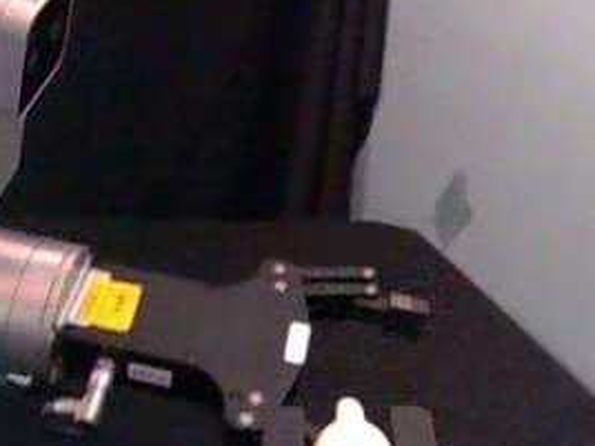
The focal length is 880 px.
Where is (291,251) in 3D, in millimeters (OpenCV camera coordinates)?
(-5, 25, 798)

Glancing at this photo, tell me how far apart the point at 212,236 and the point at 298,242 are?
0.08 m

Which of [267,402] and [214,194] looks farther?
[214,194]

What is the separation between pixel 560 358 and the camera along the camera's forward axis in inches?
26.06

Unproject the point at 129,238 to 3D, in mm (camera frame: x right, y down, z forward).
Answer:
(-151, 13, 795)

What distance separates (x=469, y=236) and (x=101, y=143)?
405 millimetres

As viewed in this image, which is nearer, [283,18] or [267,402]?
[267,402]

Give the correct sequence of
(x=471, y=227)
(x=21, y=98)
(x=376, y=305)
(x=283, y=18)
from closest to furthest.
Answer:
(x=21, y=98)
(x=376, y=305)
(x=471, y=227)
(x=283, y=18)

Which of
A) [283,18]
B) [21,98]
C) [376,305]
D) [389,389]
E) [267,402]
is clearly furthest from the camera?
[283,18]

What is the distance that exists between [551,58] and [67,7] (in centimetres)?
47.1

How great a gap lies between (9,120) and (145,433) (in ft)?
0.93

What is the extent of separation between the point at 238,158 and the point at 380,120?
170 mm

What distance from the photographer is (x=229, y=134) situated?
3.256 feet

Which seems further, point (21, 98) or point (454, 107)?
point (454, 107)

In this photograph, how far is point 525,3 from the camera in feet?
2.28

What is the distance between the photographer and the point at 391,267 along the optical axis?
2.588 feet

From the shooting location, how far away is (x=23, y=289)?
1.145 feet

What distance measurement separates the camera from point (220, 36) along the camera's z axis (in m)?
0.95

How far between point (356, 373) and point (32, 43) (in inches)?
15.97

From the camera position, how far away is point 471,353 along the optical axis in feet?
2.14

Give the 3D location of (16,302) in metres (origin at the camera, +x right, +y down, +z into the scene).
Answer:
(-0.110, 0.031, 0.348)

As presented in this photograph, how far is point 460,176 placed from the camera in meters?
0.80

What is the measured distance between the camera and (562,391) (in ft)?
2.00
